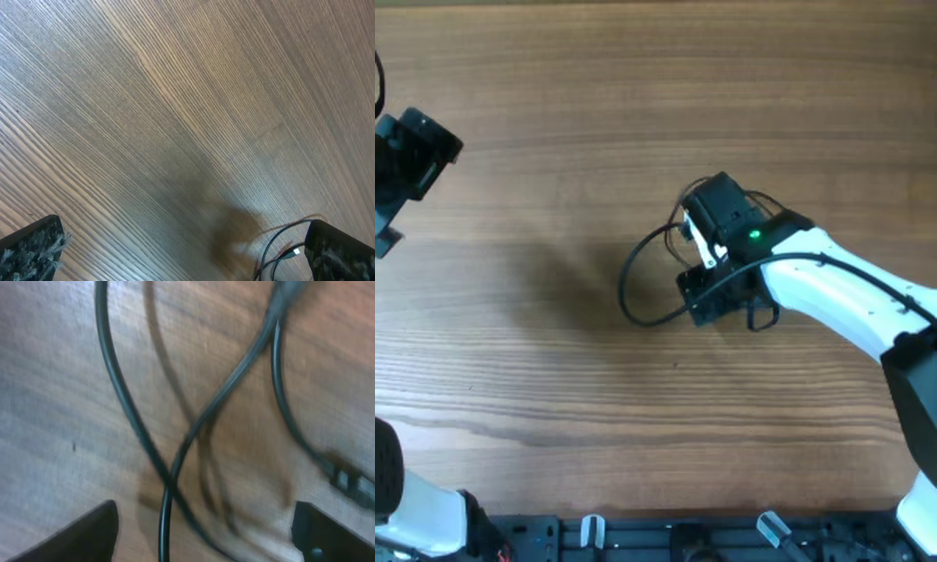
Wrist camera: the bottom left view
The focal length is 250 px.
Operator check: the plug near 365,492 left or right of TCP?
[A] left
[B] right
[B]

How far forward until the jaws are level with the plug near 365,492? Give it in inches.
0.3 in.

